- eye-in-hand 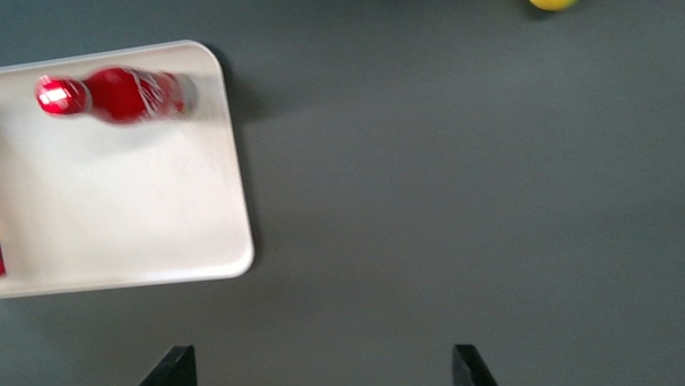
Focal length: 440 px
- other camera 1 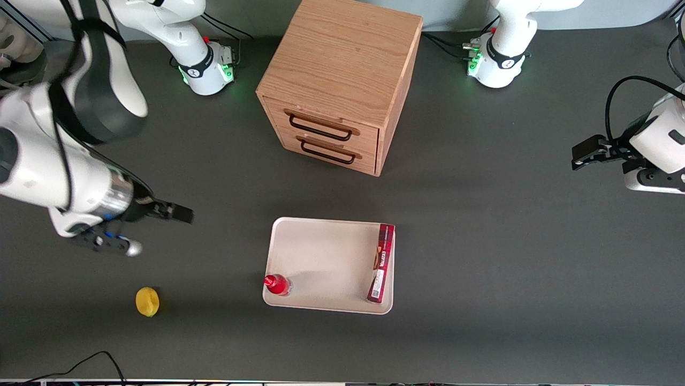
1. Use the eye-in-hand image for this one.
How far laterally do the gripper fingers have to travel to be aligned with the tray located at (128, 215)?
25 centimeters left
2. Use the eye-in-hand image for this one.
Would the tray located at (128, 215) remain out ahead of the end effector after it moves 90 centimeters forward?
Nope
